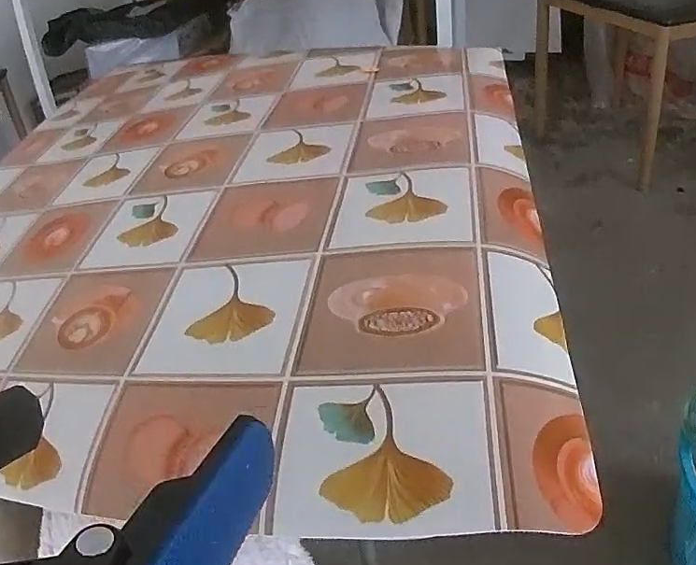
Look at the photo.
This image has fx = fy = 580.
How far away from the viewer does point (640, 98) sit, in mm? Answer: 1446
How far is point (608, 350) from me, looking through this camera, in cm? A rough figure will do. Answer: 84
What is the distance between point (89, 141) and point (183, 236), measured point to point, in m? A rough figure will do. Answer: 0.30
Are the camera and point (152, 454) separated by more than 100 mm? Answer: Yes.
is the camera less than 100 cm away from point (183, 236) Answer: Yes.
